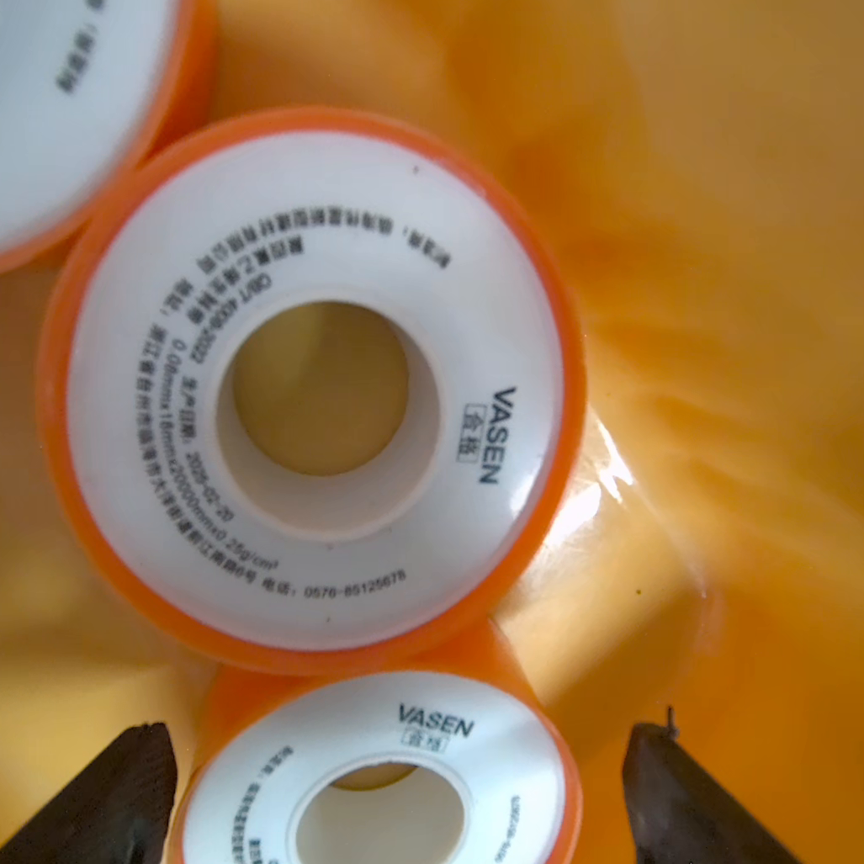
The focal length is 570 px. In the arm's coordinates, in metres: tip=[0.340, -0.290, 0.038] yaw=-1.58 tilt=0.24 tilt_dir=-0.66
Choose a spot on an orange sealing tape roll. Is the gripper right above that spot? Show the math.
Orange sealing tape roll: at (308, 575)
Where the gripper would land: (385, 762)
Offset right in the image ≈ -0.011 m
Offset up in the image ≈ 0.037 m
Image right, in the arm's axes = (cos(yaw), sin(yaw)) = (cos(-1.58), sin(-1.58)) = (-0.009, -1.000)
Image up, in the arm's axes = (-sin(yaw), cos(yaw)) = (1.000, -0.009)
Move = offset right × image right + offset up × image up = -0.011 × (-0.009, -1.000) + 0.037 × (1.000, -0.009) = (0.037, 0.011) m
Goal = tip + move = (0.340, -0.290) + (0.037, 0.011) = (0.377, -0.279) m
Length of the move = √(0.037² + 0.011²) = 0.039 m
Lined up (within 0.02 m)? 0.039 ≥ 0.02, so no
